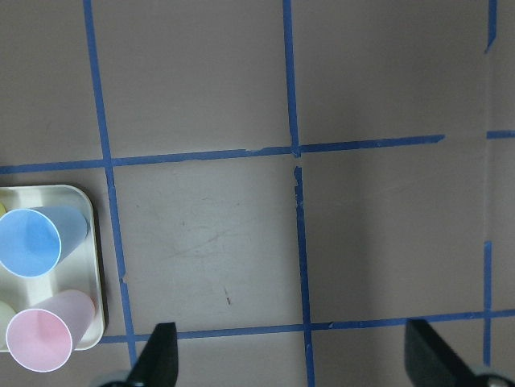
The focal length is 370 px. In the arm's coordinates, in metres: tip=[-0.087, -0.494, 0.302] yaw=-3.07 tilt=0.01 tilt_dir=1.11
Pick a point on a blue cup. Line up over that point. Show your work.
Blue cup: pixel (30, 243)
Spot straight below the gripper: (273, 209)
Offset right in the image ~ -0.292 m
Offset up in the image ~ -0.030 m
Image right, in the arm's axes = (cos(yaw), sin(yaw)) = (cos(-3.07), sin(-3.07)) = (-0.997, -0.072)
Image up, in the arm's axes = (-sin(yaw), cos(yaw)) = (0.072, -0.997)
Move = offset right * image right + offset up * image up = -0.292 * (-0.997, -0.072) + (-0.030) * (0.072, -0.997) = (0.289, 0.051) m
New position = tip + move = (-0.087, -0.494) + (0.289, 0.051) = (0.202, -0.443) m
Distance to move = sqrt(0.289**2 + 0.051**2) = 0.293 m
Already lined up (within 0.02 m)? 0.293 >= 0.02, so no
